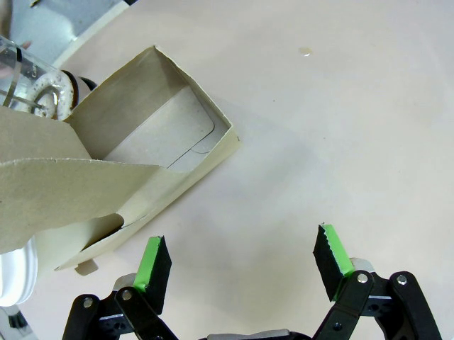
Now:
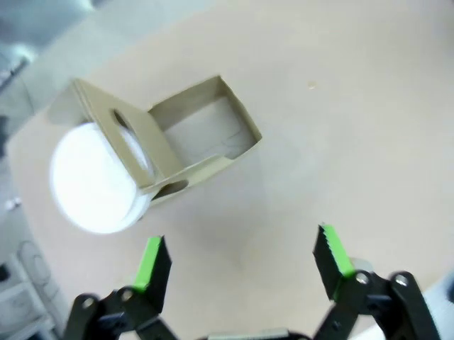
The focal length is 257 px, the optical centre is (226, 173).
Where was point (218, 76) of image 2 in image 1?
[154, 48]
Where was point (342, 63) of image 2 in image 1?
[338, 17]
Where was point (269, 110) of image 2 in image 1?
[250, 93]
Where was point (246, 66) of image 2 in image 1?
[211, 43]
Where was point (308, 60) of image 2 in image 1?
[292, 20]
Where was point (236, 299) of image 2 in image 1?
out of view
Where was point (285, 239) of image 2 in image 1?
[301, 272]
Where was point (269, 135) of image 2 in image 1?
[255, 128]
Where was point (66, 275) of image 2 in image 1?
[47, 330]
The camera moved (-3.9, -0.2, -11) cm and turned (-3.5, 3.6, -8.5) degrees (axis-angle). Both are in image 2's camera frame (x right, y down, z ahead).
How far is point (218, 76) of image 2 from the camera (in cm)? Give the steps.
In image 1: (154, 48)
Lens distortion: too large to triangulate
Depth by eye ≈ 26.8 cm
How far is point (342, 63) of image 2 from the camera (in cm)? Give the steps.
In image 1: (338, 17)
Lens distortion: too large to triangulate
Depth by eye ≈ 34.0 cm
